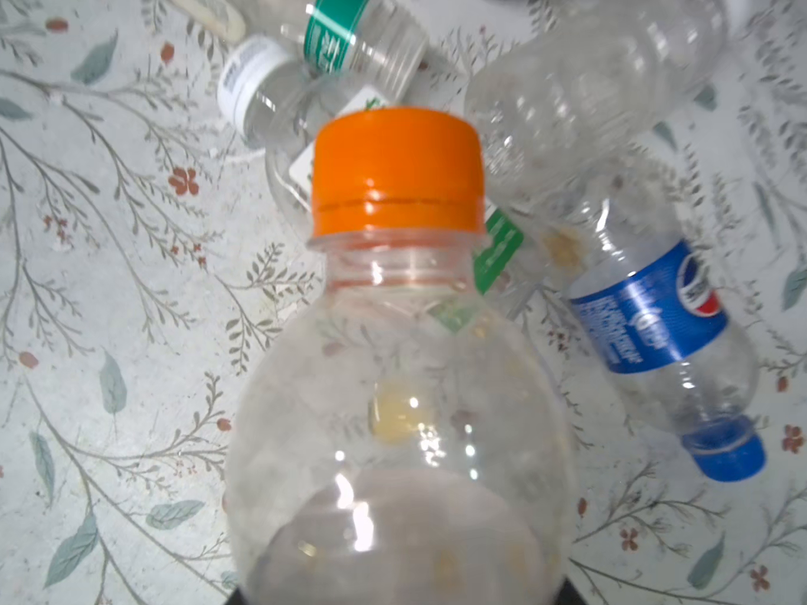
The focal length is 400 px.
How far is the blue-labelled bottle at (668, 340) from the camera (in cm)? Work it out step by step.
Physical span ≈ 15.6 cm
Endpoints: (577, 177), (745, 477)
Span in the image = √((745 - 577)² + (477 - 177)²) = 344 px
Depth = focal length × physical span / span in the image = 400 × 15.6 / 344 = 18.1 cm
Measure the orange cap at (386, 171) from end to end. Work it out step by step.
Physical span ≈ 3.1 cm
Endpoints: (314, 173), (482, 169)
Span in the image = √((482 - 314)² + (173 - 169)²) = 168 px
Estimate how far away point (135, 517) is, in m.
0.18
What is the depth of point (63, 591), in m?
0.17
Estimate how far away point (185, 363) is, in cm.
18.6
